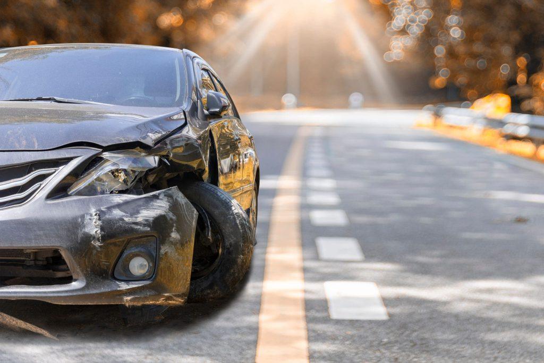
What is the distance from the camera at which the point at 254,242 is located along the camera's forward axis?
176 inches

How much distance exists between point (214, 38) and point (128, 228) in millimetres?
25807

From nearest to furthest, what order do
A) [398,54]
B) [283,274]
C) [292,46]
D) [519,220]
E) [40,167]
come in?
[40,167] → [283,274] → [519,220] → [398,54] → [292,46]

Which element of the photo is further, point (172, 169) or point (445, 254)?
point (445, 254)

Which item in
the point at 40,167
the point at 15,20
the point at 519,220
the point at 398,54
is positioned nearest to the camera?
the point at 40,167

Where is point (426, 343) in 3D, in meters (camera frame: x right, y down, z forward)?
(0.69, 0.73, 3.88)

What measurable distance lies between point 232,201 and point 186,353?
37.4 inches

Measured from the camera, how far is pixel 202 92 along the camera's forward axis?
203 inches

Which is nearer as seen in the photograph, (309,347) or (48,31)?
(309,347)

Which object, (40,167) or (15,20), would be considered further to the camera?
(15,20)

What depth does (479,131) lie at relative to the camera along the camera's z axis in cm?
2356

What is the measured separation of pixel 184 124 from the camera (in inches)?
170

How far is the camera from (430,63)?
3859 centimetres

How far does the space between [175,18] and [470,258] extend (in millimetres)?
20866

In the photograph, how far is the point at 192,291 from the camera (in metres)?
4.26

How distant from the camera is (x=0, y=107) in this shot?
4367 millimetres

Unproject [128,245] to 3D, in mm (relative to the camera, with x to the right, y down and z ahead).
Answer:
(-616, 275, 3693)

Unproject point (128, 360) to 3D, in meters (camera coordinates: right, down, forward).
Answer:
(-0.59, 0.73, 3.53)

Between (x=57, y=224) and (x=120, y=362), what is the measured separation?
63 cm

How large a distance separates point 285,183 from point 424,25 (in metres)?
26.7

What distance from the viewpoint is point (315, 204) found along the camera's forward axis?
8.89 meters

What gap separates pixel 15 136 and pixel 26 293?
0.69 m

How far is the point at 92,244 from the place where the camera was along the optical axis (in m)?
3.61
